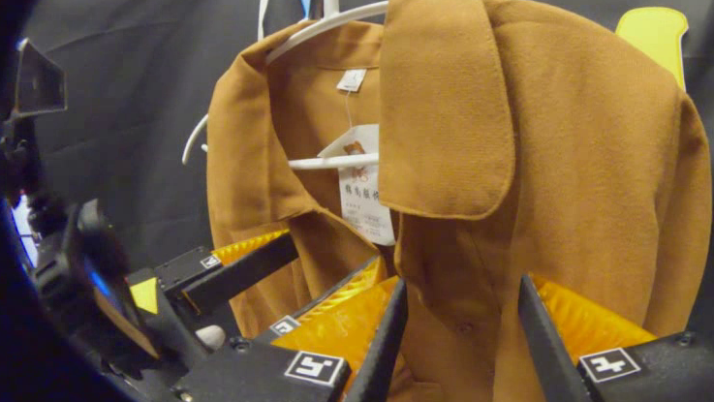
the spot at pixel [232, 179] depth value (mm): 201
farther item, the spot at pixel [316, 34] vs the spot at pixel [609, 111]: spot at pixel [316, 34]
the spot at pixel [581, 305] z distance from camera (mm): 87
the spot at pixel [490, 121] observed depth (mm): 103
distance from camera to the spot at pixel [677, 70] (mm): 237
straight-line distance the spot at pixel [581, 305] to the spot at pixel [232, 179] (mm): 209
